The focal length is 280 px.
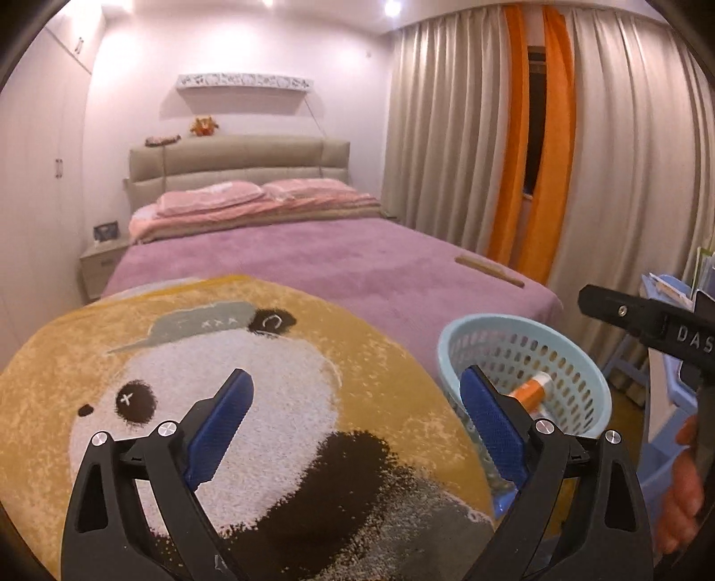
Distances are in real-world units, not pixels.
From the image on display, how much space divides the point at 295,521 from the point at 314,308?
24.1cm

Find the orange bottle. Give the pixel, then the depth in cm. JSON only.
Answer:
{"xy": [530, 391], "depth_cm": 32.5}

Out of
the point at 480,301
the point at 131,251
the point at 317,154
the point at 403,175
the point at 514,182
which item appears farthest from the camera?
the point at 403,175

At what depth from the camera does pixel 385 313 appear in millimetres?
724

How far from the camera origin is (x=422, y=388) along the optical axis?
0.751ft

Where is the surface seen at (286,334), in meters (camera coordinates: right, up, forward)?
(-0.076, -0.040, 0.281)

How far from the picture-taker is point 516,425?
0.232ft

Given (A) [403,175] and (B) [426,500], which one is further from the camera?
(A) [403,175]

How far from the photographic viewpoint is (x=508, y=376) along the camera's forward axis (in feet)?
1.403

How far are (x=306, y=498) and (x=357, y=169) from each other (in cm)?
280.8

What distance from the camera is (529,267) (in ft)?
5.207

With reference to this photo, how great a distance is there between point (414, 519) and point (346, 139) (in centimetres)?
281.0

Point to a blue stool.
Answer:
(662, 402)

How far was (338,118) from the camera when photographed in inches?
88.34

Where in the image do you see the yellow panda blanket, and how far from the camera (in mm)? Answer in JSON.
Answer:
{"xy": [250, 353], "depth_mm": 249}

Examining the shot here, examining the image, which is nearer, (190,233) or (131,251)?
(131,251)

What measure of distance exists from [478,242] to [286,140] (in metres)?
1.733

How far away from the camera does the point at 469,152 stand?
69.69 inches

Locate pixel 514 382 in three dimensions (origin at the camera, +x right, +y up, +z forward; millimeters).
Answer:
(282, -156, 423)

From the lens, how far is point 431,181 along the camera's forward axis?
2.142 meters
